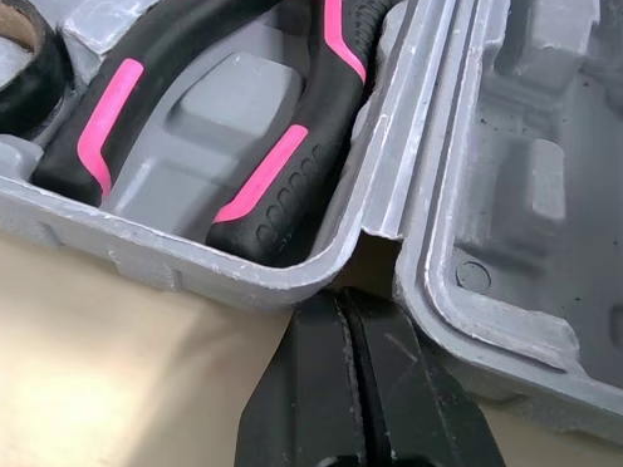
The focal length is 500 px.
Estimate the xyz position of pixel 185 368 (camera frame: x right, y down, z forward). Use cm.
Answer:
(-2.3, 2.5, 8.9)

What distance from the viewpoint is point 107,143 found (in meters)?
0.089

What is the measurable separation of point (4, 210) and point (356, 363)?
0.215 feet

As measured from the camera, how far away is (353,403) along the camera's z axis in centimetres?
6.3

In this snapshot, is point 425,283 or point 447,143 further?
point 447,143

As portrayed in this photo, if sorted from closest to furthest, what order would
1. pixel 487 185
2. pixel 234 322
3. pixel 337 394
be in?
pixel 337 394 → pixel 234 322 → pixel 487 185

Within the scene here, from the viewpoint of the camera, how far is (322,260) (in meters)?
0.081

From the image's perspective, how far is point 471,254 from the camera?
103 millimetres

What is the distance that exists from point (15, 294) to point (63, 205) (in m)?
0.026

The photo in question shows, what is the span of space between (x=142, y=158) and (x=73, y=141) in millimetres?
17

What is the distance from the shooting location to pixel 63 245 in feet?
0.303

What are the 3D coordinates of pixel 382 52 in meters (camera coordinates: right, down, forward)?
(0.017, -0.042, 0.118)

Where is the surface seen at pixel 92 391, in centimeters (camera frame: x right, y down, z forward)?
(-3.9, 2.8, 8.6)

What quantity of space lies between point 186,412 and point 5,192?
0.048m

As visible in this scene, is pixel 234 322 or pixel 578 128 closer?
pixel 234 322

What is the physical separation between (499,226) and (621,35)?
86mm

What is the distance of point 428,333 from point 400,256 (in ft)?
0.047

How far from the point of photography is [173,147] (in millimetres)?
104

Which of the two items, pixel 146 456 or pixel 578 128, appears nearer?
pixel 146 456

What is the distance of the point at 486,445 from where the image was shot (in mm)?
60

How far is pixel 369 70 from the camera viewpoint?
0.116 m

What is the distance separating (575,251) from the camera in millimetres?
110

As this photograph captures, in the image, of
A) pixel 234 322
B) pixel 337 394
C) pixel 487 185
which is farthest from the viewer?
pixel 487 185
